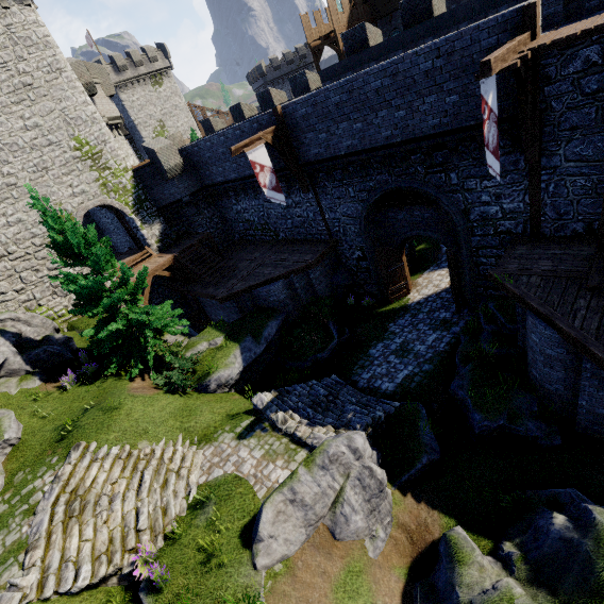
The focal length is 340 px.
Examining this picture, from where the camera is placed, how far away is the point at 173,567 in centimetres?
803

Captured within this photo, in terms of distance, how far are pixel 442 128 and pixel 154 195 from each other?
58.5ft

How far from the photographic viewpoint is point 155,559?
827 centimetres

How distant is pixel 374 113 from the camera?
13208mm

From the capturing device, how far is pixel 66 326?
1889 centimetres

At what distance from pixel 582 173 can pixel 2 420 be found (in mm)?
20679

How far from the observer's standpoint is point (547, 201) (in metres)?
11.7

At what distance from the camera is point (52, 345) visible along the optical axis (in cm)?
1531

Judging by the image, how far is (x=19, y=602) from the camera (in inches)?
284

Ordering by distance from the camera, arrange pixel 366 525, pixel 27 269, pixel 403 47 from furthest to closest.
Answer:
pixel 27 269 > pixel 403 47 > pixel 366 525

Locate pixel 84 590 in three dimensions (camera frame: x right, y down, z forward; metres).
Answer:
(-5.12, 6.82, 7.84)

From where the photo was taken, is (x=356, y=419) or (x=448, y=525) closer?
(x=448, y=525)

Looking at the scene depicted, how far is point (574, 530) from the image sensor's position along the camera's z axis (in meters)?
6.55

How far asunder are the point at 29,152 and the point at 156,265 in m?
8.12

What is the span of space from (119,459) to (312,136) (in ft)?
48.5

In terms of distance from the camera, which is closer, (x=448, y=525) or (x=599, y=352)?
(x=599, y=352)

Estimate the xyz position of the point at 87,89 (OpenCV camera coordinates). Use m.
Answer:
(-13.78, -13.62, 22.48)

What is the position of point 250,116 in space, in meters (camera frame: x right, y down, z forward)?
(-3.32, -11.99, 22.49)

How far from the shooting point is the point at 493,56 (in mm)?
7536

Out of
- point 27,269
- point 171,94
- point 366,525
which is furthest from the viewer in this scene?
point 171,94

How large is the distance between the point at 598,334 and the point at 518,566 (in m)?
5.70

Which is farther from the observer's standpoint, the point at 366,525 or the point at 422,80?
the point at 422,80

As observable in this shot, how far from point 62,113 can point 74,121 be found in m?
0.62
